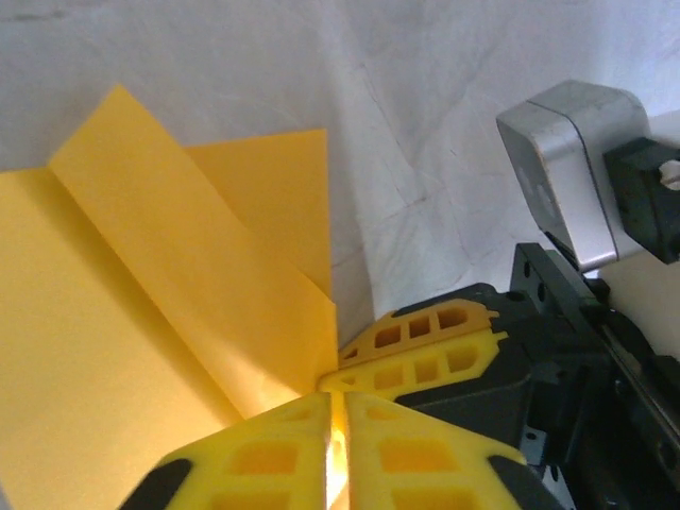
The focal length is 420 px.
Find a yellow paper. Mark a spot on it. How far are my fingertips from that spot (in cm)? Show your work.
Where the fingertips would meet: pixel (337, 414), depth ≈ 9.3 cm
Yellow paper: pixel (253, 319), depth ≈ 12.2 cm
Forward = object depth − fingertip depth = 12.2 − 9.3 = 2.9 cm
Right of the fingertips ≈ -2.4 cm
Down from the fingertips ≈ -1.7 cm
Straight-line distance = √(forward² + right² + down²) = √(2.9² + (-2.4)² + (-1.7)²) = 4.1 cm
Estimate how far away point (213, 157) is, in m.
0.10
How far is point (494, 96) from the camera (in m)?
0.17
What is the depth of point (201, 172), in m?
0.10
